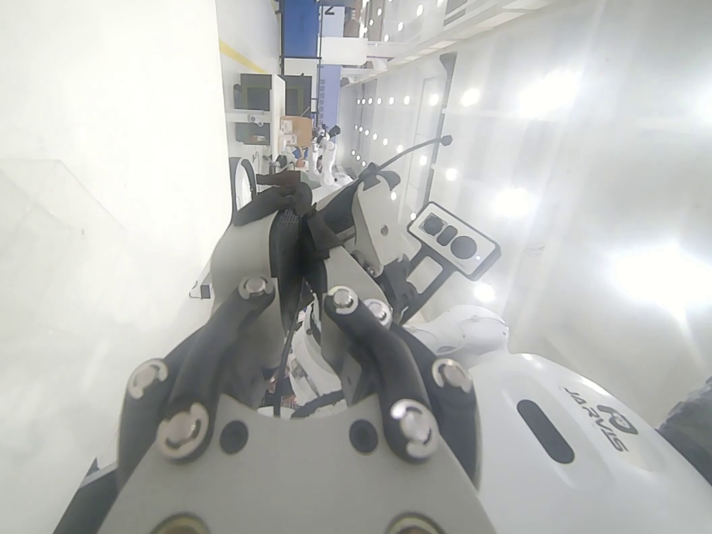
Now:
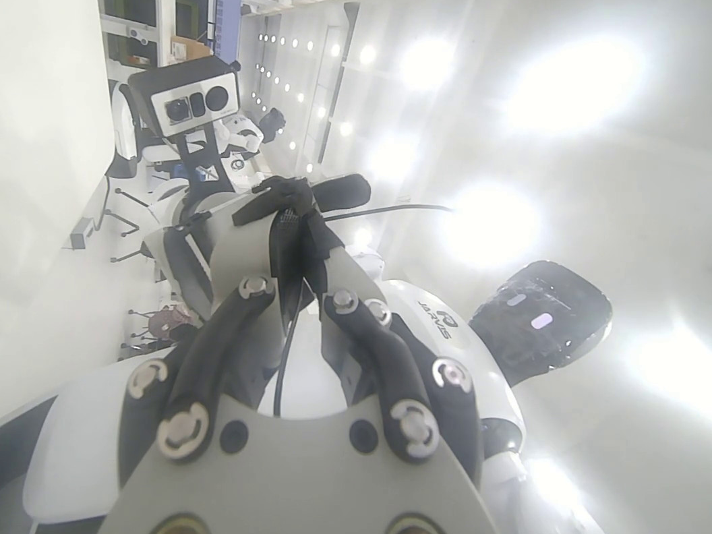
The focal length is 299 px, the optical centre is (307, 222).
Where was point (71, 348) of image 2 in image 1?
hidden
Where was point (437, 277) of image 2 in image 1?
[600, 350]
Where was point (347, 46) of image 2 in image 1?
[446, 93]
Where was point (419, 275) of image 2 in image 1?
[570, 345]
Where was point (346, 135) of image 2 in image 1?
[453, 180]
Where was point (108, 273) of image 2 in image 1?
hidden
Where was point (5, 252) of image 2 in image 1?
[140, 304]
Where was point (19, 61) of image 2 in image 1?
[163, 154]
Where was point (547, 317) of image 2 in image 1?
out of view
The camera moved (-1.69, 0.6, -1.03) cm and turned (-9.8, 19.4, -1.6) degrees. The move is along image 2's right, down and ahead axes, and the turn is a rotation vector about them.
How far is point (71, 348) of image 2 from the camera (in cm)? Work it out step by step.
In image 1: hidden, so can't triangulate
Depth by eye ≈ 217.3 cm
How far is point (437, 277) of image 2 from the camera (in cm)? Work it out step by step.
In image 1: (600, 350)
Lens distortion: small
Without the rotation = (600, 350) rotated by (9.8, -19.4, 1.6) degrees = (436, 278)
Disparity in x = 436 - 437 = -1 px, too small to triangulate
Depth by eye ≈ 395.8 cm
